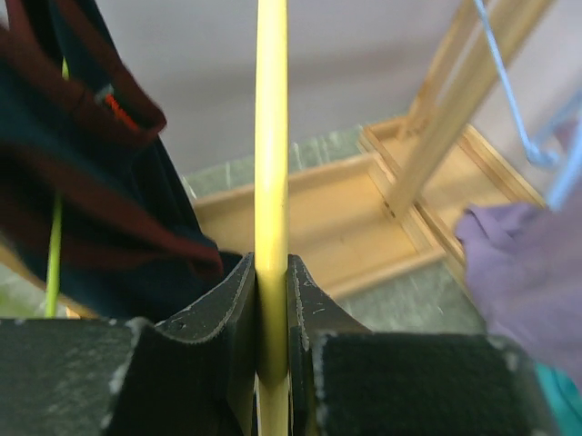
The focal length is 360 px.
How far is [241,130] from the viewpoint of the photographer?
66.5 cm

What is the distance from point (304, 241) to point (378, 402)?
0.597 metres

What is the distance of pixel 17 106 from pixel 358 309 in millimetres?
524

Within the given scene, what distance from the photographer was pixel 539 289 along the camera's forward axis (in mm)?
346

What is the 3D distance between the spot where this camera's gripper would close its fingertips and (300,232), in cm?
48.5

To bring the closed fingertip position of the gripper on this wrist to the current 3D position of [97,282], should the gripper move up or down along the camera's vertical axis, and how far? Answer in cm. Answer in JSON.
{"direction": "down", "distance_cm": 2.6}

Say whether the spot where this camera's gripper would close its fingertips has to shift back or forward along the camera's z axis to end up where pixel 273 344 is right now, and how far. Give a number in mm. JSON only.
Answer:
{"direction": "back", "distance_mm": 34}

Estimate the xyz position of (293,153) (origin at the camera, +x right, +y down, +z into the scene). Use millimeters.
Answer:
(7, -137, 738)

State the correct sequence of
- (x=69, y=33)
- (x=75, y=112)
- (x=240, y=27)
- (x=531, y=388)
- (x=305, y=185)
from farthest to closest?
(x=305, y=185)
(x=240, y=27)
(x=69, y=33)
(x=75, y=112)
(x=531, y=388)

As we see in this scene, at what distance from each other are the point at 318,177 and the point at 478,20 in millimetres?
361

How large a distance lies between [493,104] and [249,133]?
49.3 centimetres

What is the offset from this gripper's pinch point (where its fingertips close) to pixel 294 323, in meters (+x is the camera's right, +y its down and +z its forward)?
(0.007, 0.006, -0.069)

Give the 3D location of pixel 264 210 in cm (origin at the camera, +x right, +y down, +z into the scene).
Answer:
(-0.9, -0.3, 12.0)

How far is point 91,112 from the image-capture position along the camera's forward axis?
204 millimetres

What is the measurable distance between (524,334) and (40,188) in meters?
0.414

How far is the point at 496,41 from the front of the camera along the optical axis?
0.364 m

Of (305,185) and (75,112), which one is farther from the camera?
(305,185)

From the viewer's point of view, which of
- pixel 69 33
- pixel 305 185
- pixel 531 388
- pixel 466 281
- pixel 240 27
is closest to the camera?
pixel 531 388

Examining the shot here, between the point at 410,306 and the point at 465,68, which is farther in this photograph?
the point at 410,306

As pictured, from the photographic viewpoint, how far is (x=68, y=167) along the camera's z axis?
0.542 feet

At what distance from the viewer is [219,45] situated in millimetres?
516

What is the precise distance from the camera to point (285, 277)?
120 mm

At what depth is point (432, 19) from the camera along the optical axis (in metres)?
0.643

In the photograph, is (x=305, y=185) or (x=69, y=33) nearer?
(x=69, y=33)

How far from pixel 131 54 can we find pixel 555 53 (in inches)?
26.03

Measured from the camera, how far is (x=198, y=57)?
51.6cm

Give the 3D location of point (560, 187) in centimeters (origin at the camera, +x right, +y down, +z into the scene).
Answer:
(17.4, -2.1, 22.6)
